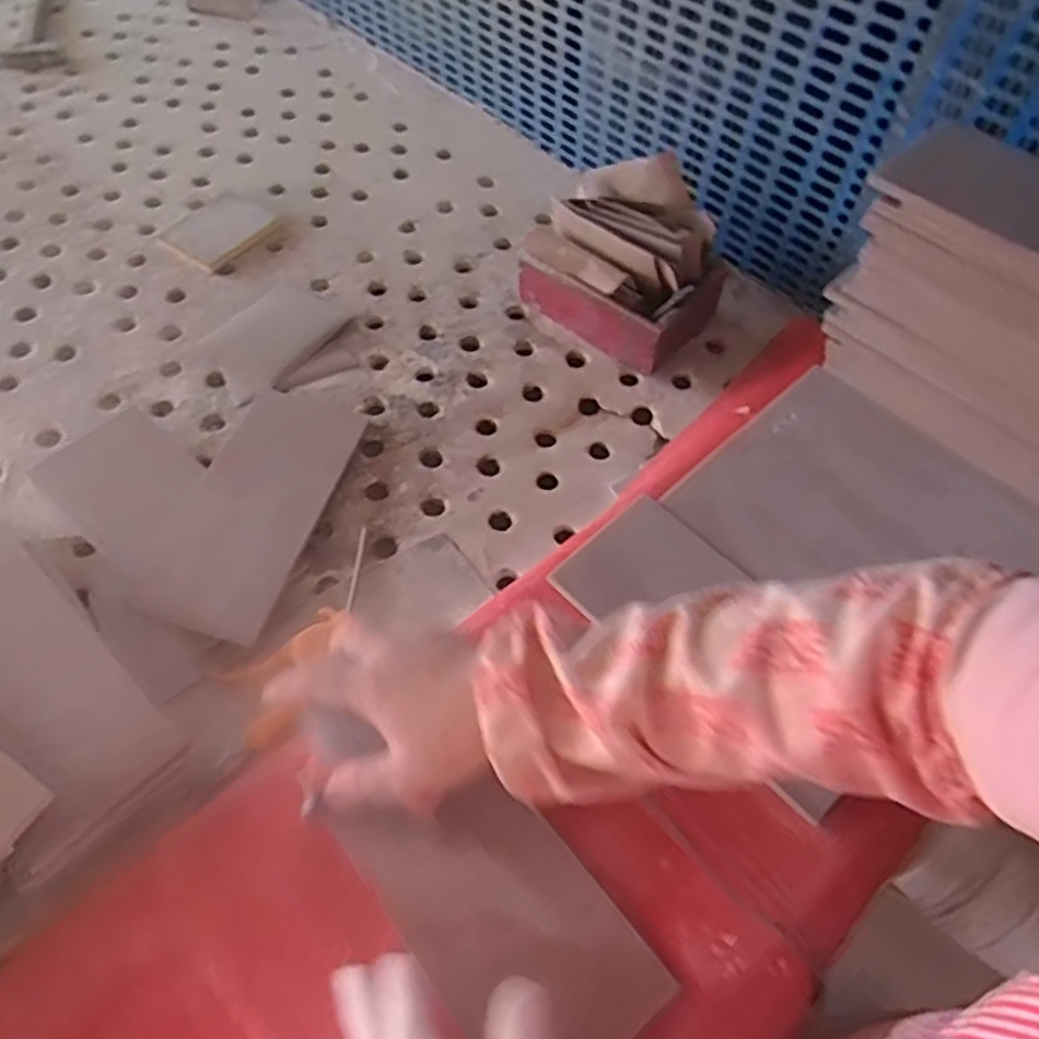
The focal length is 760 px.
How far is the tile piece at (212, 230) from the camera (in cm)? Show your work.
Edge pixels: (182, 258), (264, 206)
Actual span ≈ 12.3 cm
Span in the image = √((264 - 182)² + (258 - 206)²) = 97 px
Depth = focal length × actual span / span in the image = 760 × 12.3 / 97 = 96.4 cm
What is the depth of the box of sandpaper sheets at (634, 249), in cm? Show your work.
Edge pixels: (521, 302), (678, 162)
Actual span ≈ 22.8 cm
Span in the image = √((678 - 521)² + (302 - 162)²) = 210 px
Depth = focal length × actual span / span in the image = 760 × 22.8 / 210 = 82.5 cm
